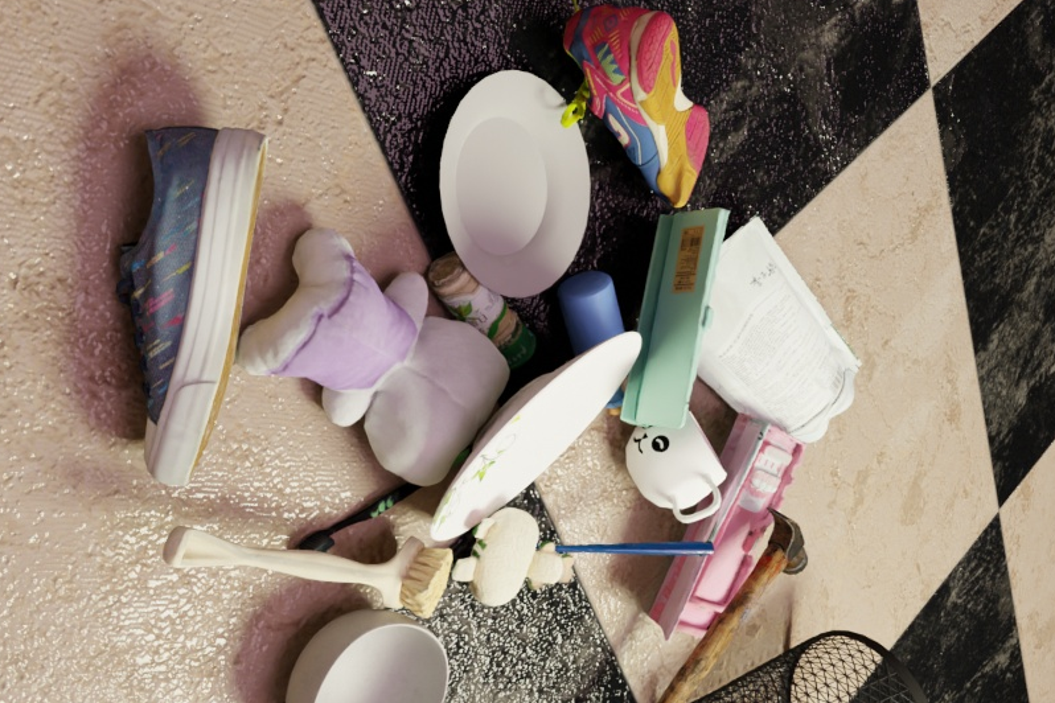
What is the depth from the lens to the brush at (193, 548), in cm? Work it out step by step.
Edges: (171, 531), (446, 586)
Real span across the line of sight ~ 20.3 cm
Apparent span = sqrt((446 - 171)**2 + (586 - 531)**2) = 280 px
Focal length ~ 1210 px
Distance = focal length * real span / apparent span = 1210 * 20.3 / 280 = 87.7 cm
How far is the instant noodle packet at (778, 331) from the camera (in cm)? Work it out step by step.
Edges: (723, 241), (843, 412)
Real span across the line of sight ~ 21.0 cm
Apparent span = sqrt((843 - 723)**2 + (412 - 241)**2) = 209 px
Distance = focal length * real span / apparent span = 1210 * 21.0 / 209 = 121.6 cm
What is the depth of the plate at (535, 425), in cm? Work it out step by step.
Edges: (430, 540), (638, 332)
Real span across the line of sight ~ 23.4 cm
Apparent span = sqrt((638 - 430)**2 + (540 - 332)**2) = 294 px
Distance = focal length * real span / apparent span = 1210 * 23.4 / 294 = 96.3 cm
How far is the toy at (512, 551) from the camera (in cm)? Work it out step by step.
Edges: (497, 511), (566, 583)
Real span across the line of sight ~ 8.6 cm
Apparent span = sqrt((566 - 497)**2 + (583 - 511)**2) = 100 px
Distance = focal length * real span / apparent span = 1210 * 8.6 / 100 = 104.1 cm
